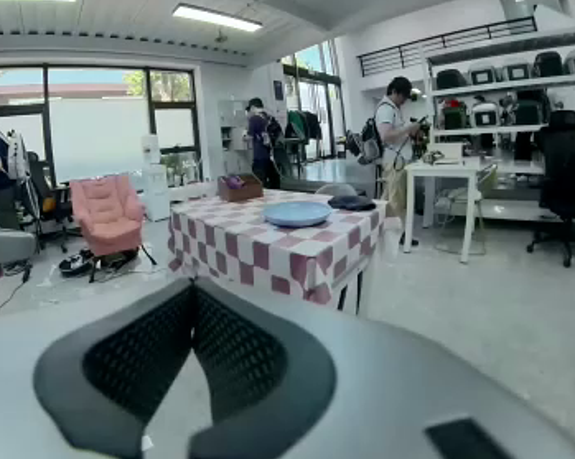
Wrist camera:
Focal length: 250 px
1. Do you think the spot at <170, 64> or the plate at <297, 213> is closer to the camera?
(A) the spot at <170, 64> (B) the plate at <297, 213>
(B) the plate at <297, 213>
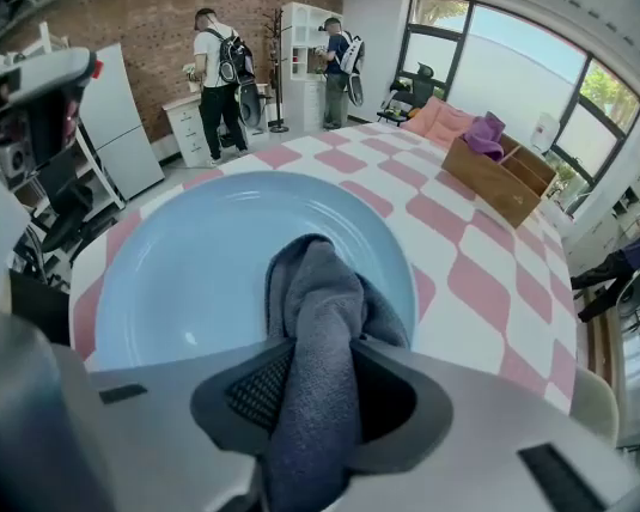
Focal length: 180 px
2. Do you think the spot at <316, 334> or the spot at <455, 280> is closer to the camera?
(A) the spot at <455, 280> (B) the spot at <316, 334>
(B) the spot at <316, 334>
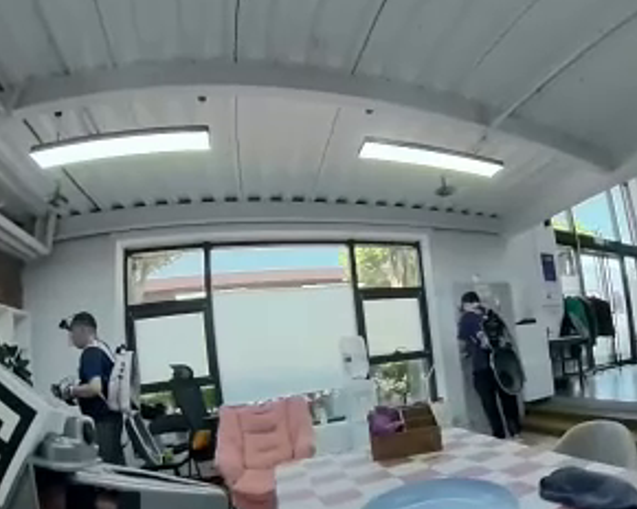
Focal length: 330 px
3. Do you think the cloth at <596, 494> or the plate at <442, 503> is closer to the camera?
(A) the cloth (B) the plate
(A) the cloth
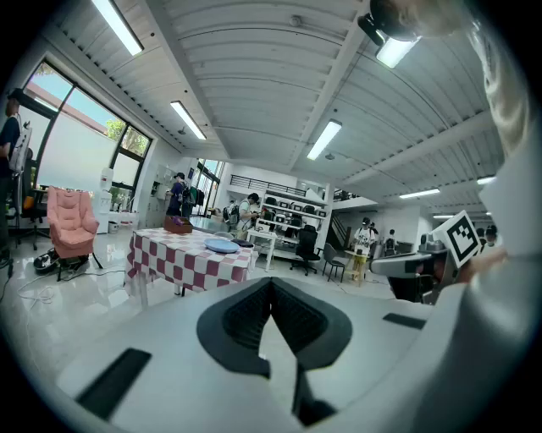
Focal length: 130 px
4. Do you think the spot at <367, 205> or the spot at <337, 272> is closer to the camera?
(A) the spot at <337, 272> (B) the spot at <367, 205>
(A) the spot at <337, 272>
